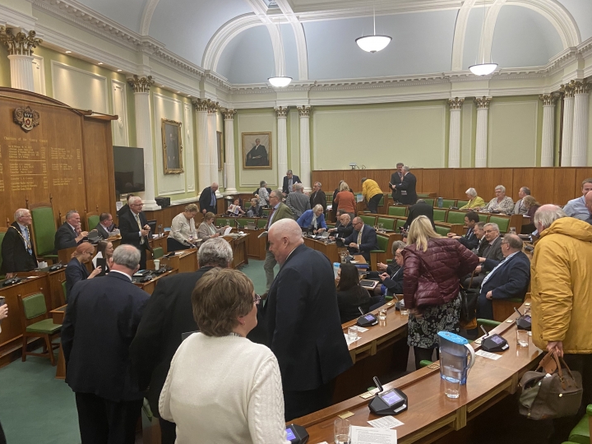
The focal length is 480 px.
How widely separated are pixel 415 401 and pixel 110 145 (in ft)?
30.2

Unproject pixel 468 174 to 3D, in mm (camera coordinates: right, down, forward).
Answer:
(5770, -1587, 16350)

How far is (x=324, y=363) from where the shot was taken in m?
3.00

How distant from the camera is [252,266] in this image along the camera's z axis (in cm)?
1145

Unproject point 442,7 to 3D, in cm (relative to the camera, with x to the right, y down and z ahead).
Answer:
(464, -679, 1542)

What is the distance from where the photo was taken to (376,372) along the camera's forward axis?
484 cm

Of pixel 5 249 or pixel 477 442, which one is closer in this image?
pixel 477 442

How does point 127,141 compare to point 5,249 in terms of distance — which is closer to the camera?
point 5,249

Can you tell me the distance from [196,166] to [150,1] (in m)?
5.73

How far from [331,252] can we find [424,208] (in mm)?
1930

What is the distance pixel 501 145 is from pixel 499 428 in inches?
602

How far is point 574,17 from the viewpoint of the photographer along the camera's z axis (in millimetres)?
14097

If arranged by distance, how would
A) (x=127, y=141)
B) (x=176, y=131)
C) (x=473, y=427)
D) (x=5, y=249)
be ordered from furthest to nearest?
(x=176, y=131) → (x=127, y=141) → (x=5, y=249) → (x=473, y=427)

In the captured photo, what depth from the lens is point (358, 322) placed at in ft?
14.9

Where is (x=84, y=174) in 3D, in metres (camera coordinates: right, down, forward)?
(-4.23, -0.95, 9.48)

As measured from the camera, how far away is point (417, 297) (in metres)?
4.08

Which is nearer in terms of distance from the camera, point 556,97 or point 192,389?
point 192,389

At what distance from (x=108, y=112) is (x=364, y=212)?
672cm

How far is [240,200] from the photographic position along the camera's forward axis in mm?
15907

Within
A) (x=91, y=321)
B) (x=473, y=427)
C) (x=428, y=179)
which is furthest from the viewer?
(x=428, y=179)

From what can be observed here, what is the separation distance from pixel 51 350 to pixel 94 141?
5.47 m

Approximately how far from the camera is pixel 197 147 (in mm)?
15974

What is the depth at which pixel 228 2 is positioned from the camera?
14220mm
